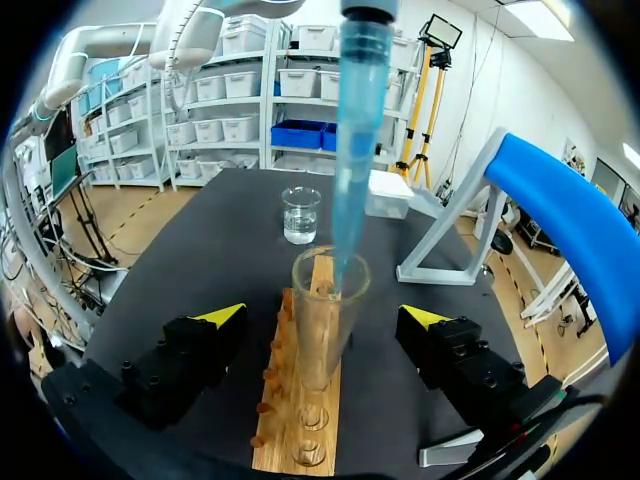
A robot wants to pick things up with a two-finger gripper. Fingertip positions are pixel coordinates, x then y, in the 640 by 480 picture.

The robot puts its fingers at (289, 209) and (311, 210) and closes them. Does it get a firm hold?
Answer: No

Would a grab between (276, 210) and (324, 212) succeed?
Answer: Yes

